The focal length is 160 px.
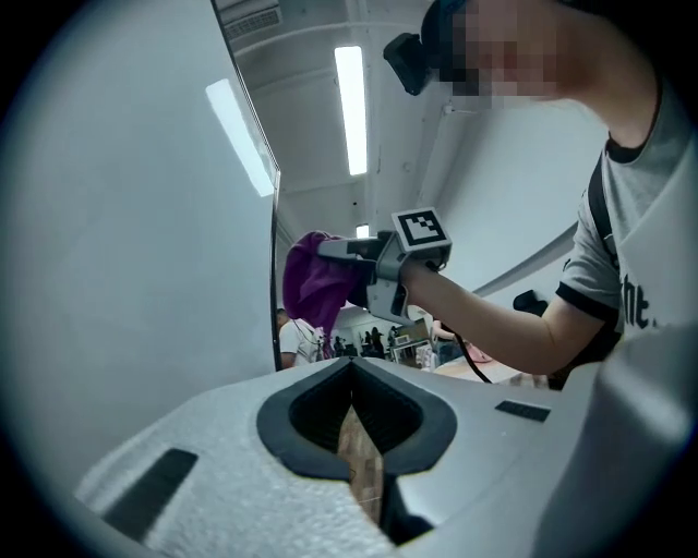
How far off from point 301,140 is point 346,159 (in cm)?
65.0

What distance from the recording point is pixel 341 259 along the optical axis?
0.772 feet

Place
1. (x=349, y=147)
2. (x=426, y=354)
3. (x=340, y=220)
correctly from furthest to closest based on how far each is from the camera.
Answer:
1. (x=340, y=220)
2. (x=426, y=354)
3. (x=349, y=147)

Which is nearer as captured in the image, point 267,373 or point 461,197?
point 267,373

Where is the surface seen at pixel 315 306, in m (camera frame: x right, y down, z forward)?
(-0.050, 0.048, 0.250)

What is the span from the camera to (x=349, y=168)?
5.019 ft

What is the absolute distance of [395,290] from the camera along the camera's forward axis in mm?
202

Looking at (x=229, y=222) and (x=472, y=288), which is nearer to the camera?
(x=229, y=222)

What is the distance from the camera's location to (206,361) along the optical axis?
0.11 meters

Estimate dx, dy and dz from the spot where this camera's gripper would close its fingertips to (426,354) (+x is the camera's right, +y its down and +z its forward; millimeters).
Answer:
(1354, 1308, 2411)

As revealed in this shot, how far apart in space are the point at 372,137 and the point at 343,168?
0.60 metres

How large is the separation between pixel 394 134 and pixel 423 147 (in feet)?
1.57

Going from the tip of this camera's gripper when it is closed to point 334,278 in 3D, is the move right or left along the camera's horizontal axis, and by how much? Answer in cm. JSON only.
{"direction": "left", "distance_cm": 2.8}

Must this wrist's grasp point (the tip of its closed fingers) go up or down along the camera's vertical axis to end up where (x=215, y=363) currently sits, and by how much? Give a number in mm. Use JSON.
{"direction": "down", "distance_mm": 31}

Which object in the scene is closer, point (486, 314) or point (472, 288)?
point (486, 314)

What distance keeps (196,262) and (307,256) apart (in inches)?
6.27

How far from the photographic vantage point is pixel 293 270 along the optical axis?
0.850 ft

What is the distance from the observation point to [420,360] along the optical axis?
2.96 metres

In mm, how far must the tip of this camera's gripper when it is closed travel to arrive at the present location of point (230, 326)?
150

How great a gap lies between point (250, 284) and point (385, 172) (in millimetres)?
2627

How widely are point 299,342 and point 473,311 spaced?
4.845 ft

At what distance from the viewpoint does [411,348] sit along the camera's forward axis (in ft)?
15.29

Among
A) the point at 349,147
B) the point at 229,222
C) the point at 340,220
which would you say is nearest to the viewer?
the point at 229,222

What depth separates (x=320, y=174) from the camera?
2.15 meters

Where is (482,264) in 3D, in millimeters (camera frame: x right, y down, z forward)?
(1897, -166, 1941)

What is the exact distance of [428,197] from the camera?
249.9 centimetres

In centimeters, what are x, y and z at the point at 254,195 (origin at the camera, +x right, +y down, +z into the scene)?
(-17.8, -15.4, 27.2)
